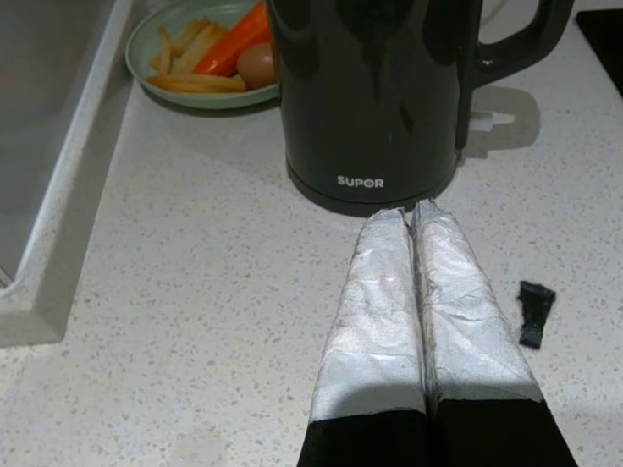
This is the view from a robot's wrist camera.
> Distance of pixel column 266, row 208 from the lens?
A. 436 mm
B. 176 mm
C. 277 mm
A.
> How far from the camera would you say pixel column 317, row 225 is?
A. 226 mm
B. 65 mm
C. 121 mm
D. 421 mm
D.
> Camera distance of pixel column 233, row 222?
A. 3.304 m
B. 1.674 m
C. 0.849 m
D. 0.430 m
D.
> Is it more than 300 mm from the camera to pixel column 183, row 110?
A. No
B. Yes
B.
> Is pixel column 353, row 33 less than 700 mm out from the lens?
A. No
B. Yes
B.
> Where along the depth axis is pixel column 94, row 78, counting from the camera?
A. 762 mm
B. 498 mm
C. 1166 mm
B.
